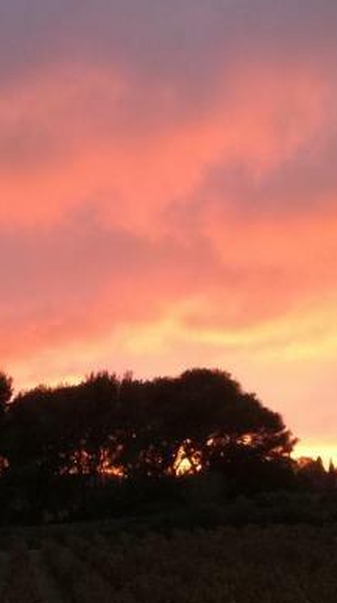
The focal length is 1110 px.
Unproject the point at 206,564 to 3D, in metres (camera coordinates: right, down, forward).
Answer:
(1.10, 7.65, 31.92)

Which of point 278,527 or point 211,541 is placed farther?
point 278,527

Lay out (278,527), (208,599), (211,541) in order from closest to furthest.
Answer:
(208,599), (211,541), (278,527)

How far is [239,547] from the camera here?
132 ft

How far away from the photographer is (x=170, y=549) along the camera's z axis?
43215 millimetres

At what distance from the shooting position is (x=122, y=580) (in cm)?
2967

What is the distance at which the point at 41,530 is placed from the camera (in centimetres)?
7188

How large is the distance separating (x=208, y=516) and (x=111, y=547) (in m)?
18.8

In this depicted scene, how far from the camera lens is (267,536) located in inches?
1856

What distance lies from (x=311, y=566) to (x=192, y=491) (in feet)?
161

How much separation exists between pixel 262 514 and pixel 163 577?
118 feet

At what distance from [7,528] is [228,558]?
43732 mm

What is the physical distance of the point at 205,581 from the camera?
82.5 feet

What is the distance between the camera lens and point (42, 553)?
5255 cm

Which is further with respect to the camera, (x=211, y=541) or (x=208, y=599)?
(x=211, y=541)

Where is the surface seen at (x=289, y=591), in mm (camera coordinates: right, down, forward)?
(2146, 5176, 19681)

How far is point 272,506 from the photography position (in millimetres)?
66490

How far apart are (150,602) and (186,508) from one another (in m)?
49.5

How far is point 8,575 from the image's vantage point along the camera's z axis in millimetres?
38535

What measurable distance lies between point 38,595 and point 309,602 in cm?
1501

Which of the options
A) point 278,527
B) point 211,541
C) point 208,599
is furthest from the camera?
point 278,527

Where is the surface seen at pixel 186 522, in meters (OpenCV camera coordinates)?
(1.08, 13.46, 66.78)
